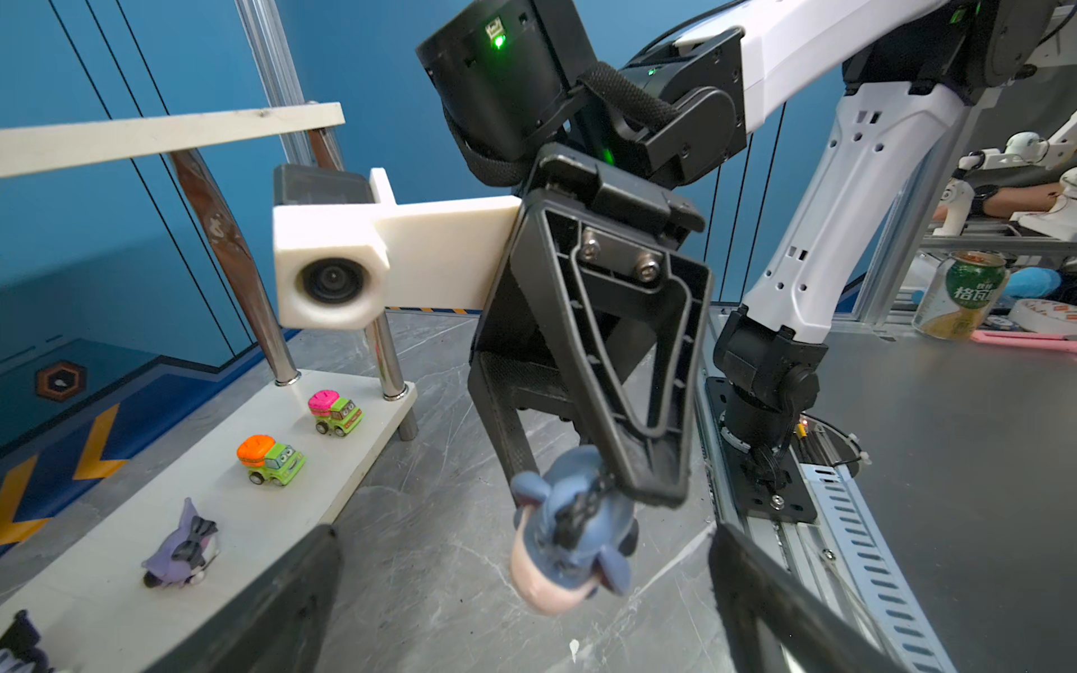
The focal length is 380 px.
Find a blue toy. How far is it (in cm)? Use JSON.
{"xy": [578, 529], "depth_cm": 7.7}
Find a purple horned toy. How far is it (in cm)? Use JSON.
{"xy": [188, 550], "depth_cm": 27.0}
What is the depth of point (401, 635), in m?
0.31
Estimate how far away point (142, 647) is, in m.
0.25
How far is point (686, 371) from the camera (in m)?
0.10
